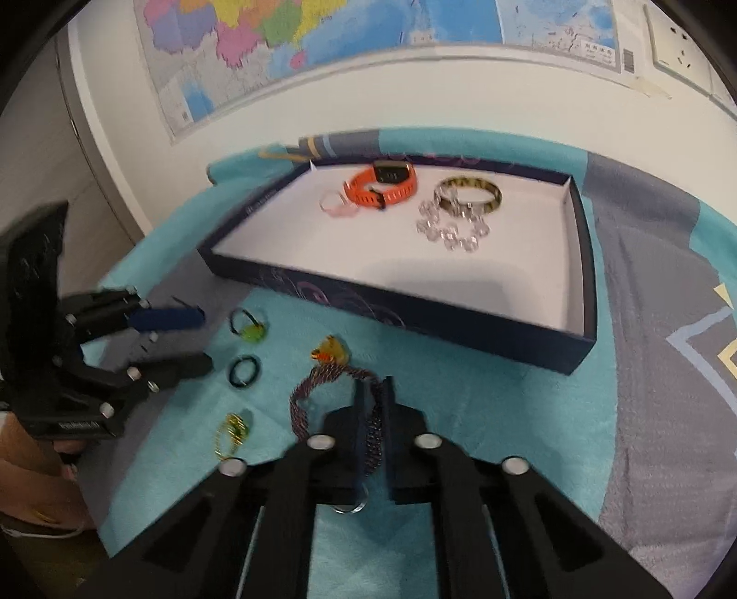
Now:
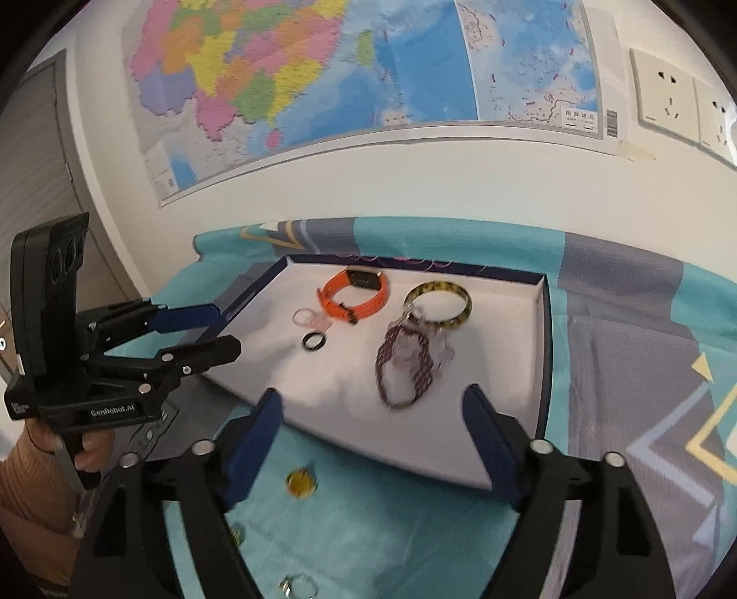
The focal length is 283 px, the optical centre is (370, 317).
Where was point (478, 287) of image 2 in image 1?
[507, 184]
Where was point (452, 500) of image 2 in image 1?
[504, 365]
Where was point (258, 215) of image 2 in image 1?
[278, 135]
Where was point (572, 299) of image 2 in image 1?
[597, 205]
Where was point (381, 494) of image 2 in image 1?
[423, 359]
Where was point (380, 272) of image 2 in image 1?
[409, 165]
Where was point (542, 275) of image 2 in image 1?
[569, 176]
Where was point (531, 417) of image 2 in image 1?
[574, 288]
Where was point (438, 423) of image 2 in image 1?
[479, 288]
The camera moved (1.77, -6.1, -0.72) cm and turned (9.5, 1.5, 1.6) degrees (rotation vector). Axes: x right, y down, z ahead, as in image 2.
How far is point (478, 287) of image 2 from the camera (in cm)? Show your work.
Same point in image 1: (507, 184)
Lens distortion: too large to triangulate
Depth by eye ≈ 24.9 cm
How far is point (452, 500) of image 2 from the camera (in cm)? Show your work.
Same point in image 1: (504, 365)
Lens distortion: too large to triangulate
Depth by eye ≈ 13.2 cm
